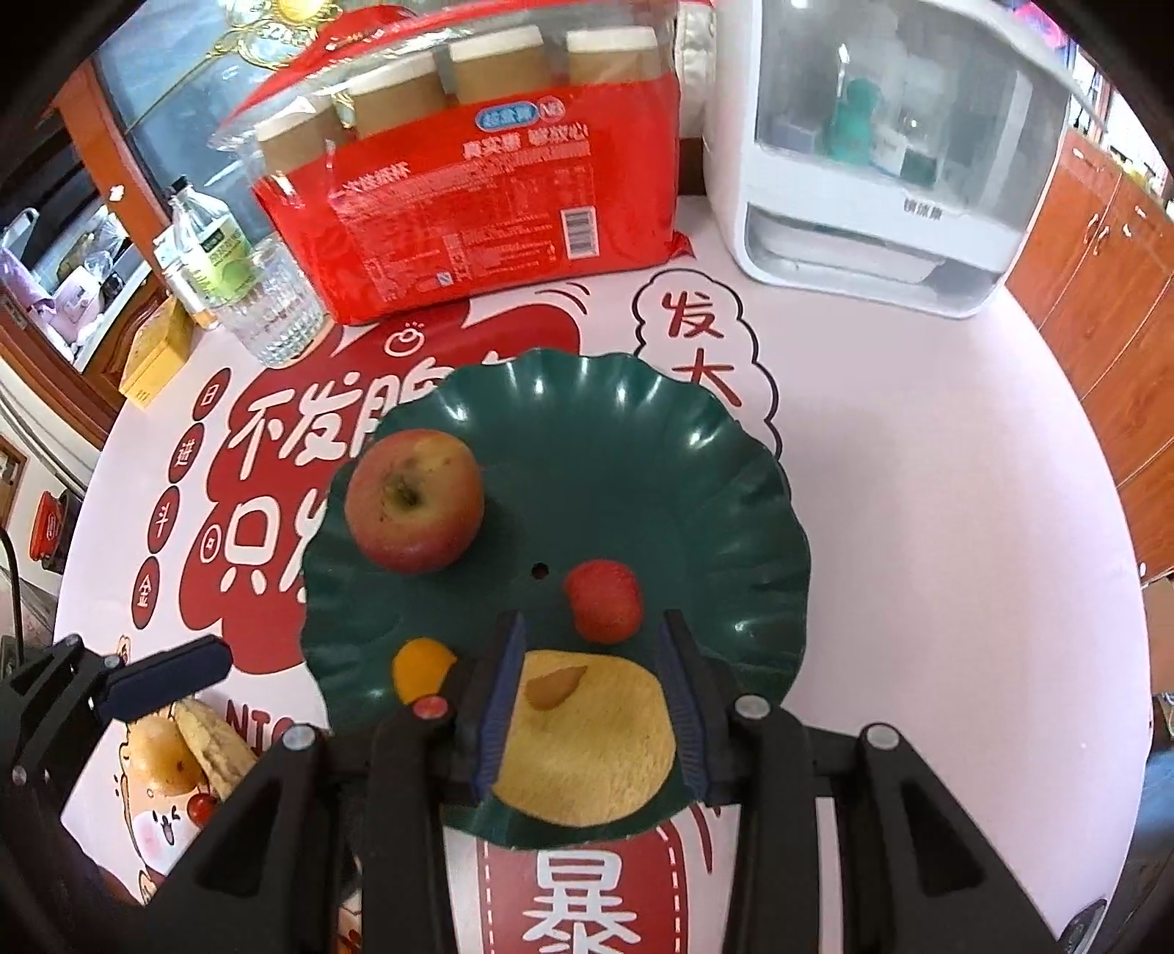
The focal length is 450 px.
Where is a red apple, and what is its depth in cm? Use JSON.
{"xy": [413, 508], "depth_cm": 17.3}
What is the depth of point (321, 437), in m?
0.27
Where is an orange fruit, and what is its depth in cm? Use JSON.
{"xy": [422, 664], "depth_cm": 16.7}
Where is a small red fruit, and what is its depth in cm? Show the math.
Position in the image: (605, 597)
Edges: (592, 560), (618, 641)
Apparent span = sqrt((618 - 592)^2 + (641 - 560)^2) = 85 px
True span ≈ 3.3 cm
Depth = focal length * true span / apparent span = 450 * 3.3 / 85 = 17.5 cm
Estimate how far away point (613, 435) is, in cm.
22.5
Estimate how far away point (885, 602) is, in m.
0.19
